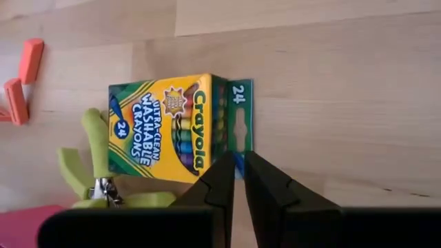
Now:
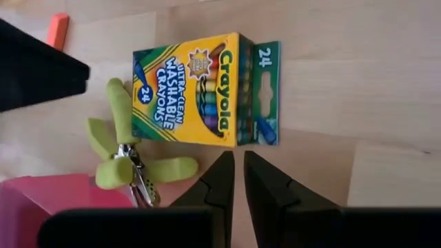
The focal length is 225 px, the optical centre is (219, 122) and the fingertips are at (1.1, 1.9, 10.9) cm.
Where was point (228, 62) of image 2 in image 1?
[201, 102]
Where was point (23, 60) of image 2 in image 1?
out of view
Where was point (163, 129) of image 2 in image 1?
[140, 165]
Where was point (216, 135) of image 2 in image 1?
[191, 173]
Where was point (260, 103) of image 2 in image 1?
[236, 138]
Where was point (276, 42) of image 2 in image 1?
[249, 80]
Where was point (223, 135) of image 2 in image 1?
[199, 173]
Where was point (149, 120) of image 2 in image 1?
[126, 156]
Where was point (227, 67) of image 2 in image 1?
[201, 107]
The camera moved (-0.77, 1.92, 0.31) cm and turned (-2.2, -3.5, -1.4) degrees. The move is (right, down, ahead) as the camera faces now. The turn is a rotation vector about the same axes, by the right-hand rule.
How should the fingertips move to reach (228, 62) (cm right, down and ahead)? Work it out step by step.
Match in image 1: (201, 102)
Lens distortion: small
With the camera's turn undone = (201, 102) rotated by (2.2, 3.5, 1.4) degrees = (215, 93)
Disparity in y = 93 − 62 = 31 px
Pixels from centre = 93 − 122 = -29 px
Depth = (focal length × move down − pixels from centre × move ahead) / disparity = (225 × 1.92 − (-29) × 0.31) / 31 = (432 − (-8.99)) / 31 = 440.99 / 31 = 14.2 cm
Right of the camera = (x − centre x) × depth / focal length = (228 − 219) × 14.2 / 225 = 0.6 cm
Down from the camera = (y − centre y) × depth / focal length = (62 − 122) × 14.2 / 225 = -3.8 cm
Offset = (right, down, depth) − fingertips = (0.6, -3.8, 14.2) − (1.1, 1.9, 10.9) = (-0.5, -5.7, 3.3) cm
Would the fingertips close on that exact spot? no
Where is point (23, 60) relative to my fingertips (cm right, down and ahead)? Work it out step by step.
Match in image 1: out of view, so can't triangulate
Estimated depth ≈ 13.1 cm
Right of the camera ≈ -11.6 cm
Down from the camera ≈ -3.7 cm
Offset = (right, down, depth) − fingertips = (-11.6, -3.7, 13.1) − (1.1, 1.9, 10.9) = (-12.7, -5.6, 2.2) cm
Would the fingertips close on that exact spot? no
